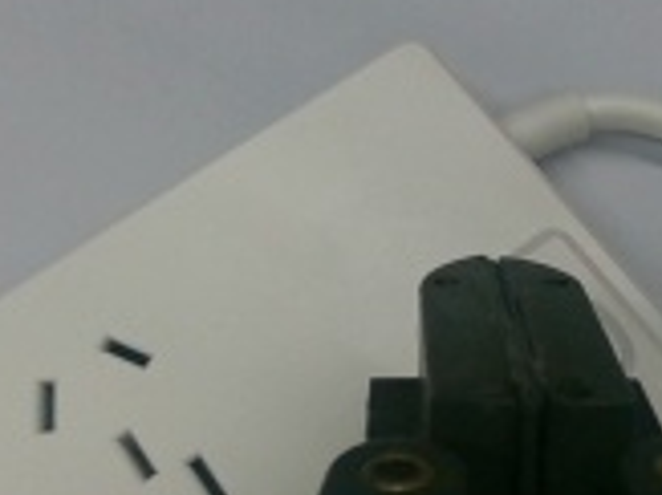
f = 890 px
Query: Please determine how far apart the strip @ <168, 403> and the spot at pixel <505, 79> are. Answer in cm.
Result: Looks like 9.4 cm.
Query: Can you estimate how far the spot at pixel <91, 286> is from the spot at pixel <395, 38>, in cm?
Result: Somewhere around 8.2 cm.
Query: Please report the distance between the lens and the strip @ <168, 403>. Answer in cm.
Result: Looks like 13.5 cm.
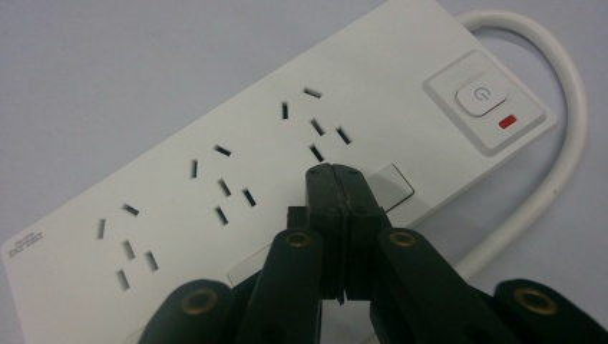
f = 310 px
Query: Please determine how far apart the spot at pixel <390, 311> and the power button @ <479, 96> are. Answer in cm.
Result: Looks like 9.5 cm.
Query: Can you estimate how far the spot at pixel <277, 218> is from the spot at pixel <547, 174>, in cm?
Result: Somewhere around 11.6 cm.
Query: Please report the distance between the lens and the power button @ <479, 96>. Answer in cm.
Result: Looks like 12.0 cm.
